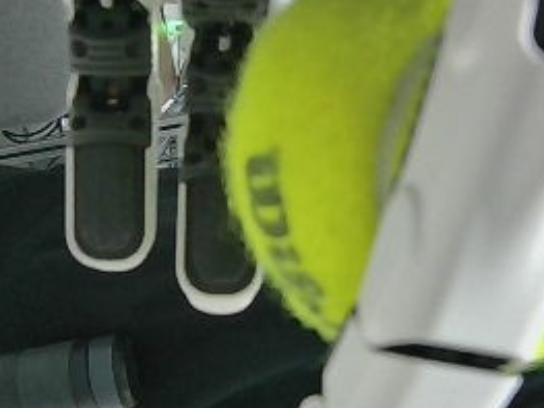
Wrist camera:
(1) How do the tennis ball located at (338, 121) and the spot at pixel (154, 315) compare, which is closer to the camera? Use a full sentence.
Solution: Comparing the tennis ball located at (338, 121) and the spot at pixel (154, 315), the smaller distance from the camera belongs to the tennis ball located at (338, 121).
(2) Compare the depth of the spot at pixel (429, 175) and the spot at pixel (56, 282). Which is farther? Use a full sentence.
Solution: Between the spot at pixel (429, 175) and the spot at pixel (56, 282), the one lying at greater depth is the spot at pixel (56, 282).
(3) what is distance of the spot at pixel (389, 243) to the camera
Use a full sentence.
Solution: The z-distance from the camera to the spot at pixel (389, 243) is 9.2 centimeters.
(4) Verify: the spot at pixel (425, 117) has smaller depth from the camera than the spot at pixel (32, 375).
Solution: yes
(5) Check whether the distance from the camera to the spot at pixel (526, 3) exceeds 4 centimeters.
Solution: yes
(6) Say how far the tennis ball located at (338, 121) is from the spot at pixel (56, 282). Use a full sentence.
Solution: Measured point to point, the tennis ball located at (338, 121) and the spot at pixel (56, 282) are 97.5 centimeters apart.
